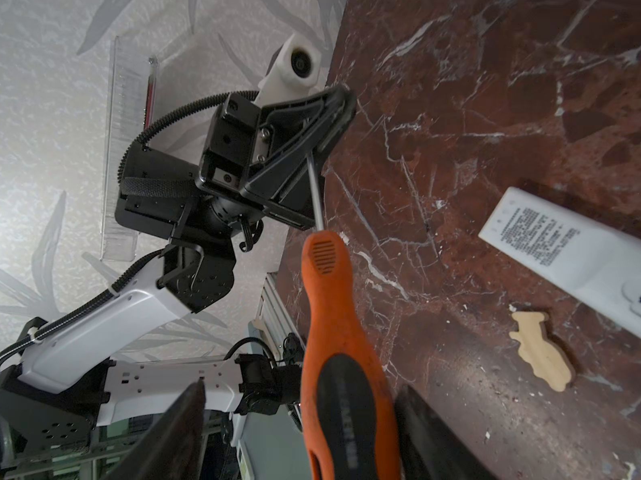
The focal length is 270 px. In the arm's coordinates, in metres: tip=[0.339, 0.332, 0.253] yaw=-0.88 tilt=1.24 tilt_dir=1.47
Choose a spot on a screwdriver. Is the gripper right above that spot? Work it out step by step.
Screwdriver: at (349, 420)
Spot straight below the gripper: (589, 354)
Gap right in the picture ≈ 0.030 m (as if seen from straight overhead; perspective puts the point's pixel left of the landing spot)
Gap up in the picture ≈ 0.000 m
Picture right, in the arm's axes = (cos(yaw), sin(yaw)) = (cos(-0.88), sin(-0.88)) = (0.637, -0.771)
Picture up, in the arm's axes = (-sin(yaw), cos(yaw)) = (0.771, 0.637)
Move = gap right × picture right + gap up × picture up = 0.030 × (0.637, -0.771) + 0.000 × (0.771, 0.637) = (0.019, -0.023) m
New position = tip + move = (0.339, 0.332) + (0.019, -0.023) = (0.358, 0.309) m
Length of the move = √(0.019² + (-0.023)²) = 0.030 m
Lined up (within 0.02 m)? 0.030 ≥ 0.02, so no
